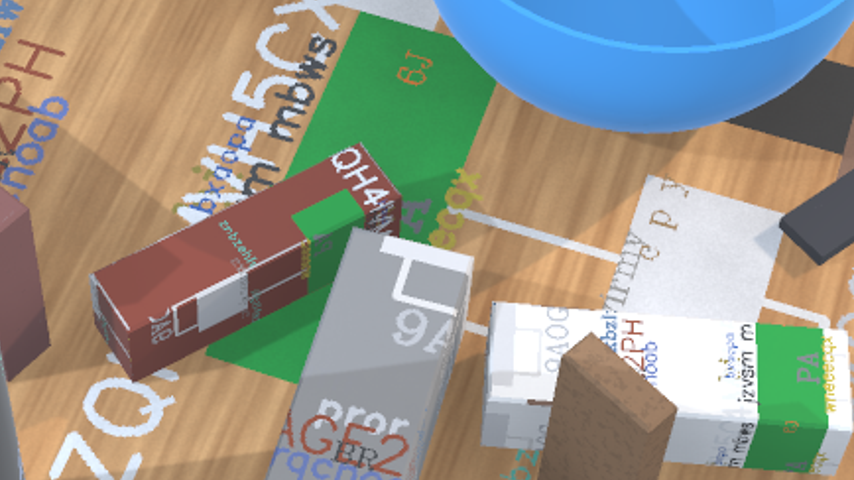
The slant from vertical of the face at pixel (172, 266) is 90°.
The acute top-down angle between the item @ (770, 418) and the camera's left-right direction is 3°.
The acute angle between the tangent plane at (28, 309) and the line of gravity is 0°.
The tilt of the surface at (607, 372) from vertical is 89°.
